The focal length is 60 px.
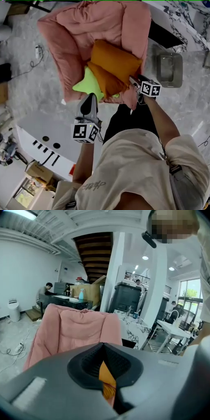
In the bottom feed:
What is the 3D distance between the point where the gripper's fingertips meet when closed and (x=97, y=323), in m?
0.39

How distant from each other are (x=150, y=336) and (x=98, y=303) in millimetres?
1441

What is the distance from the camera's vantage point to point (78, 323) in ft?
1.49

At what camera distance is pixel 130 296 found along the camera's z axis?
116.8 cm

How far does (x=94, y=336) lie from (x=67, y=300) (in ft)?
1.94

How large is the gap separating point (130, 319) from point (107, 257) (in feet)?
7.33

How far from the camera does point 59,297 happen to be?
0.79 metres

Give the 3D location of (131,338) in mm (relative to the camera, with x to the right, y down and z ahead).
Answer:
(289, 262, 641)

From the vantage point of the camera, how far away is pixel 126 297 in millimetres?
1178

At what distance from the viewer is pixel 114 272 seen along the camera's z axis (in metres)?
1.33

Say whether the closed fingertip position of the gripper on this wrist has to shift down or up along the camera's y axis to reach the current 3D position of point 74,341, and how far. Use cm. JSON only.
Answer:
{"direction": "down", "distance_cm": 17.1}

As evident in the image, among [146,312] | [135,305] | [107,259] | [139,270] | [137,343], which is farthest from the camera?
[139,270]

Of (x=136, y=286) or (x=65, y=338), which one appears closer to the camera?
(x=65, y=338)

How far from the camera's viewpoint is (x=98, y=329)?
50.7 centimetres

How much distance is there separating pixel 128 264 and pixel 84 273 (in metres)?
2.97

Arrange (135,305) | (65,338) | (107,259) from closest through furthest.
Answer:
(65,338)
(135,305)
(107,259)

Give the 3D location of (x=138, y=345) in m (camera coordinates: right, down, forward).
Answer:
(0.393, 0.359, 0.643)

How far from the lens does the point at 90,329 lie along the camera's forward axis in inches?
18.91

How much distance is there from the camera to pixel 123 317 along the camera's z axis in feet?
3.07

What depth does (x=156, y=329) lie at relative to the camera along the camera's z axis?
1131 mm

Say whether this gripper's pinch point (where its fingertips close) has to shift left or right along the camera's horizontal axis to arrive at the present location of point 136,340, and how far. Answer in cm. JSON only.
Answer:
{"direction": "right", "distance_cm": 35.0}

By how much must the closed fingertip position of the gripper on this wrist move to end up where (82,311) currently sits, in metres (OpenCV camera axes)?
(-0.191, -0.079, 0.392)

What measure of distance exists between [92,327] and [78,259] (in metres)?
3.68

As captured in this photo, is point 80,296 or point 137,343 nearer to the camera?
point 137,343

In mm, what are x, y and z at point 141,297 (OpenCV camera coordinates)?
(852, -398, 1298)

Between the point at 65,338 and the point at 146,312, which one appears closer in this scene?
the point at 65,338

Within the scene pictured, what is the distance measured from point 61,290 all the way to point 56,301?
0.87m
